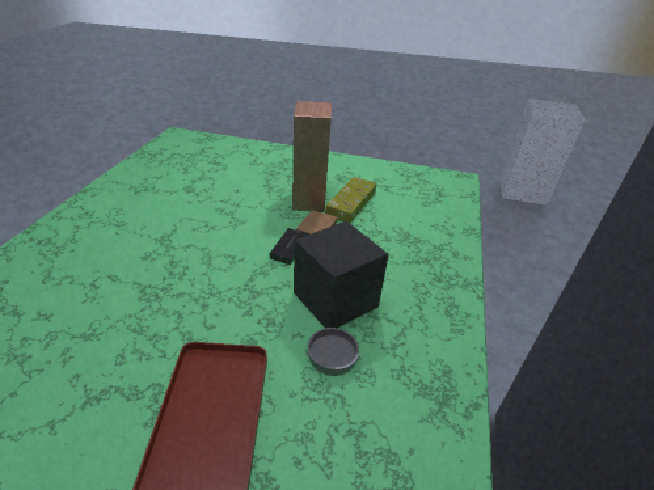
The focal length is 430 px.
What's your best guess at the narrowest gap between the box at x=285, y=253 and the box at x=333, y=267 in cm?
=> 5.1
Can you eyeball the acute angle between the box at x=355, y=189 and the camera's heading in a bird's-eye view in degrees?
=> 23
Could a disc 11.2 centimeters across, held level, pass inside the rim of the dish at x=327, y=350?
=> No.
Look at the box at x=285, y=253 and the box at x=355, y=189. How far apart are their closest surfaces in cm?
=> 7.5
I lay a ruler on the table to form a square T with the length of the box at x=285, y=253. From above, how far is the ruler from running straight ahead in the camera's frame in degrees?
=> 71
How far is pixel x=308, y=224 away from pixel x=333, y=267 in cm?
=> 21.9
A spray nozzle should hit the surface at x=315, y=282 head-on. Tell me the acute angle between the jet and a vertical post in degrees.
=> 90
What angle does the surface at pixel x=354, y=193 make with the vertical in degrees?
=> 90
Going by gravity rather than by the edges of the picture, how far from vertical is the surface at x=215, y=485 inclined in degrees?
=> 90
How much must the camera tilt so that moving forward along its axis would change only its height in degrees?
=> 52
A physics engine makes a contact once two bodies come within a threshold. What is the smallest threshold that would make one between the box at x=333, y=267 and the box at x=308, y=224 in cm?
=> 7.6
